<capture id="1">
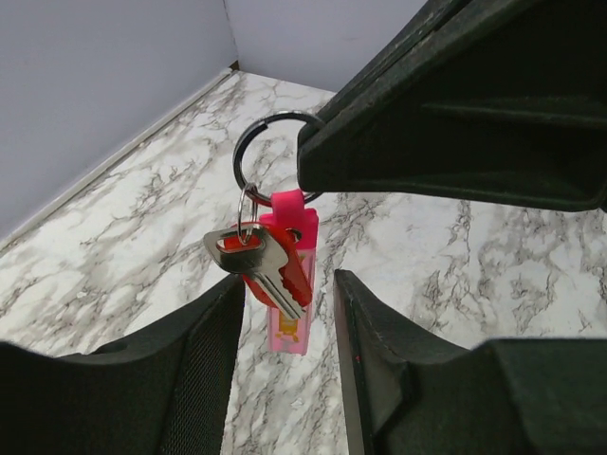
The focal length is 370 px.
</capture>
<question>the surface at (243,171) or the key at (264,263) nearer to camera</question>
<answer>Of the surface at (243,171) and the key at (264,263), nearest the camera position is the key at (264,263).</answer>
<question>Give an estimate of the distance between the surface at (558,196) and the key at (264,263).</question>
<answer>In the real scene, the surface at (558,196) and the key at (264,263) are separated by 8.5 centimetres, point to point.</answer>
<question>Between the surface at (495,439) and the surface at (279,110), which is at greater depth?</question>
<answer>Comparing how far the surface at (495,439) and the surface at (279,110) are from the camera, the farther is the surface at (279,110).</answer>
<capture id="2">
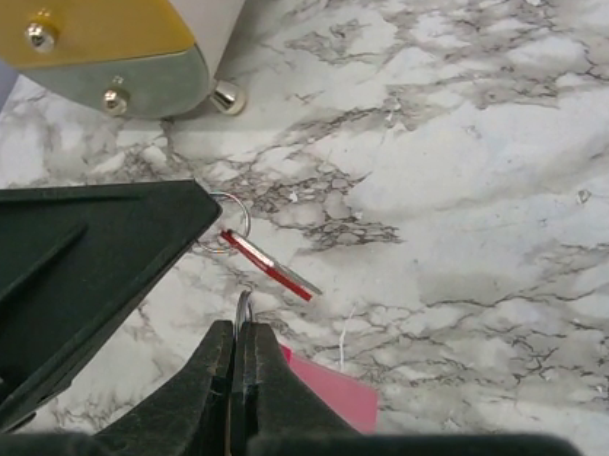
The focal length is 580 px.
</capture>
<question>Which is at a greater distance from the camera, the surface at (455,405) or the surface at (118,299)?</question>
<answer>Comparing how far the surface at (455,405) and the surface at (118,299) are from the camera, the farther is the surface at (455,405).</answer>
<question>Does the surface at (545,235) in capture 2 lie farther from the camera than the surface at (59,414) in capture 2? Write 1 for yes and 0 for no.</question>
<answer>0</answer>
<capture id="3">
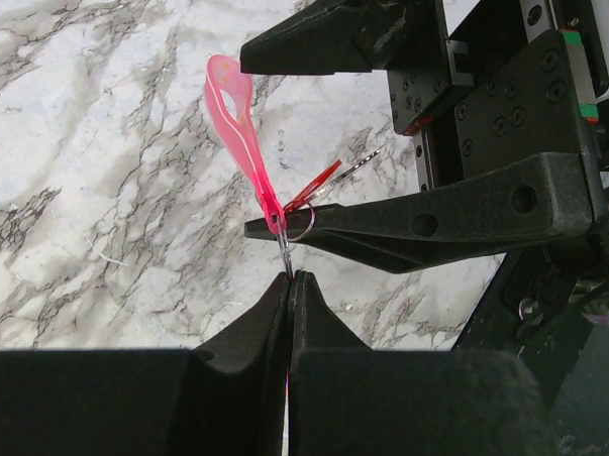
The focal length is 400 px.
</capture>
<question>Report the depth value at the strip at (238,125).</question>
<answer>From where the picture was taken, the strip at (238,125) is about 16.9 centimetres away.</answer>
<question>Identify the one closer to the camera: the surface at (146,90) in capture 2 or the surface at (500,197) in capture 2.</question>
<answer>Of the surface at (146,90) in capture 2 and the surface at (500,197) in capture 2, the camera is closer to the surface at (500,197) in capture 2.</answer>
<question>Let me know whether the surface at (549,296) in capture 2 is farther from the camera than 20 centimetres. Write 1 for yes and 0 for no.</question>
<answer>1</answer>
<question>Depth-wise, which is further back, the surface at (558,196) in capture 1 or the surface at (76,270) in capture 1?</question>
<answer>Comparing the surface at (558,196) in capture 1 with the surface at (76,270) in capture 1, the object at greater depth is the surface at (76,270) in capture 1.</answer>
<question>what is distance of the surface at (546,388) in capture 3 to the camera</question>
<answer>The z-distance from the camera to the surface at (546,388) in capture 3 is 40.7 centimetres.</answer>
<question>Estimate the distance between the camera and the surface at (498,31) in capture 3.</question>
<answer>The depth of the surface at (498,31) in capture 3 is 15.2 centimetres.</answer>
